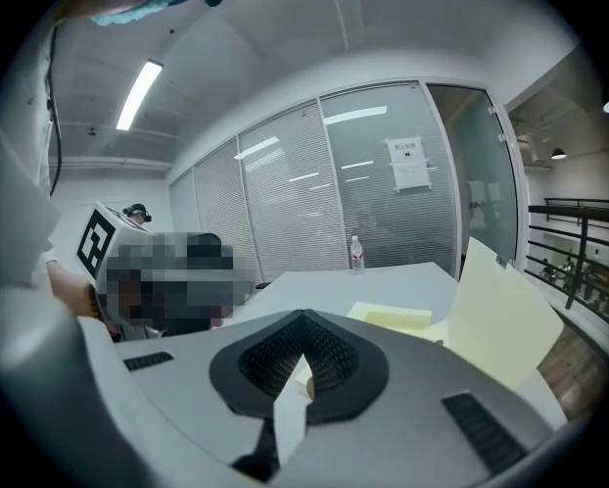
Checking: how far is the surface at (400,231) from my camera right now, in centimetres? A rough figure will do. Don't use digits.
one hundred seventeen centimetres
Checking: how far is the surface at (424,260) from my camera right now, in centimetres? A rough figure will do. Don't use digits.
one hundred thirteen centimetres
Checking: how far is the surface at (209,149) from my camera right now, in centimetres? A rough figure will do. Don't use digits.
one hundred seventy-three centimetres
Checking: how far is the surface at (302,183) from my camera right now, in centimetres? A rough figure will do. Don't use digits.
one hundred thirty-seven centimetres
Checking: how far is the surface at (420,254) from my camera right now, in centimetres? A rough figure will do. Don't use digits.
one hundred fourteen centimetres
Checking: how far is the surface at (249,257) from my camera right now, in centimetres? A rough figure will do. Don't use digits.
one hundred seventy-eight centimetres
